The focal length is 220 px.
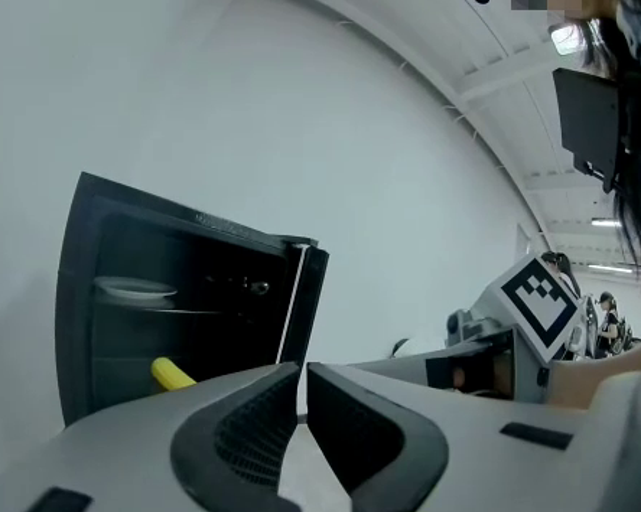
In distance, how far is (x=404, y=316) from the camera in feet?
4.83

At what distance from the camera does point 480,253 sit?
75.23 inches

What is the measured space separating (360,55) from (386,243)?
4.320 feet

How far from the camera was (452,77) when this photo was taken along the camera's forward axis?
1.39 meters

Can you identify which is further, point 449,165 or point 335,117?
point 449,165

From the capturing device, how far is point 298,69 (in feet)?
3.31

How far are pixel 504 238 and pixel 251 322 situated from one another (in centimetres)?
295.8

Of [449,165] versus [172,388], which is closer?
[172,388]

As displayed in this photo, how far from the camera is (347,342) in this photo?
1.27m

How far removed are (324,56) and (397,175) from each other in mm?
892

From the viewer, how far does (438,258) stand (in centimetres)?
159.1

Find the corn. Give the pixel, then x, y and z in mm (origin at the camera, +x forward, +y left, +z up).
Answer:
[172, 375], at (380, 319, -265)

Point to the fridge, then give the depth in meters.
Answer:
[116, 316], 0.398 meters

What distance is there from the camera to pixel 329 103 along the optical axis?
1106mm

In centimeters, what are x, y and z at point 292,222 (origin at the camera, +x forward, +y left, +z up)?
(106.6, 13.9, 16.6)

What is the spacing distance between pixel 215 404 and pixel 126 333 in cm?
59.6

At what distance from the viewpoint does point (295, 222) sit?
1.07 meters

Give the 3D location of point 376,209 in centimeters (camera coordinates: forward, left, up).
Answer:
(128.7, -33.7, 27.8)

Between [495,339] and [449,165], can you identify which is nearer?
[495,339]
